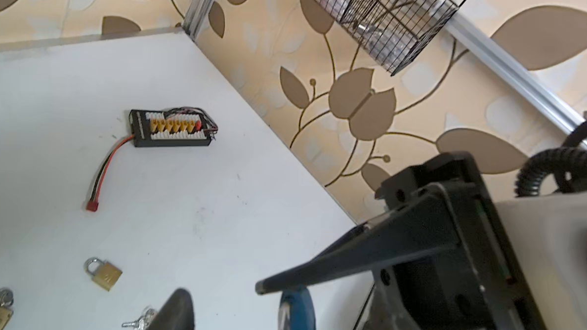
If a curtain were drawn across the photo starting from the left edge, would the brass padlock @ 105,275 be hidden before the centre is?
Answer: yes
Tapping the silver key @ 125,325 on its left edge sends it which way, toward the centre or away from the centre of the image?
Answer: toward the centre
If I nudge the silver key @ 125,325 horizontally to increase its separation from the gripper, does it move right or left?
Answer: left
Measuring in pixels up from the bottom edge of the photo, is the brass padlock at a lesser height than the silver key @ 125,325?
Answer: no
